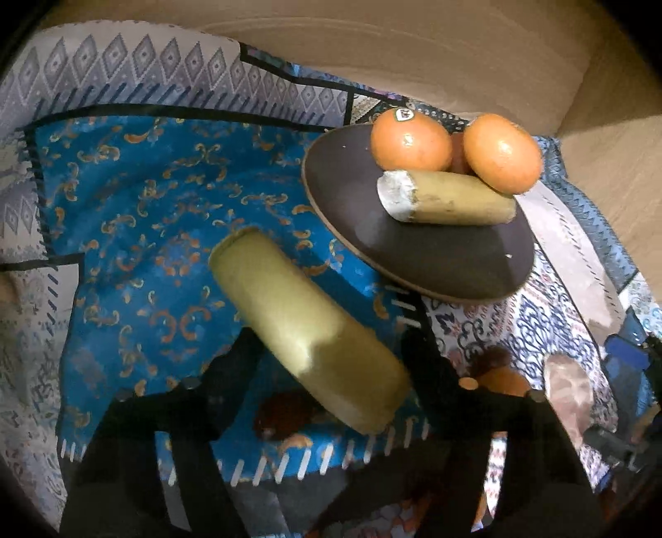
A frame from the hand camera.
How far off is the spot at [422, 265] from whoever took this picture, in centimetres?
14 centimeters
distance from camera to the spot at [177, 193], in centimetres?
16 centimeters
Let me know the depth of the spot at [209, 210]. (Unit: centimetres)
15 centimeters
Looking at this photo, is the spot at [195, 171] or the spot at [395, 326] farther from where the picture was taken?
the spot at [195, 171]
distance camera the spot at [309, 319]
(Unit: centimetres)
10 centimeters
Could you estimate how far the spot at [166, 219] is from the camera, in centimetres?
14 centimeters
